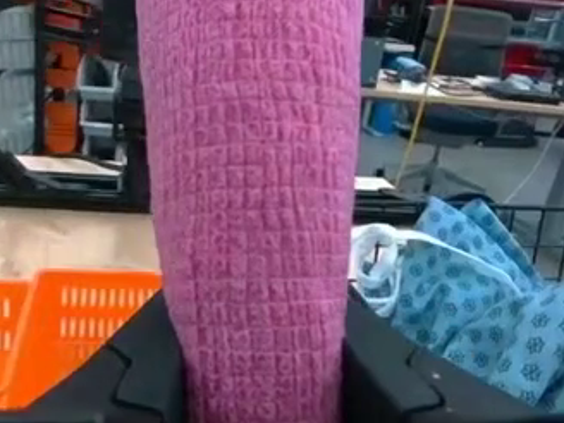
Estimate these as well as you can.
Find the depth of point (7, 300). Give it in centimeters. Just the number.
36.8

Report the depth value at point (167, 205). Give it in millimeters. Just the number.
77

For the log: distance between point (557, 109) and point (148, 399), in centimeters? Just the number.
264.4

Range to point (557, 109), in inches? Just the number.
95.4

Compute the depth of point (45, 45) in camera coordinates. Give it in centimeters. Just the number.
250.0

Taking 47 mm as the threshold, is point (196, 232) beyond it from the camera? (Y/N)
Y

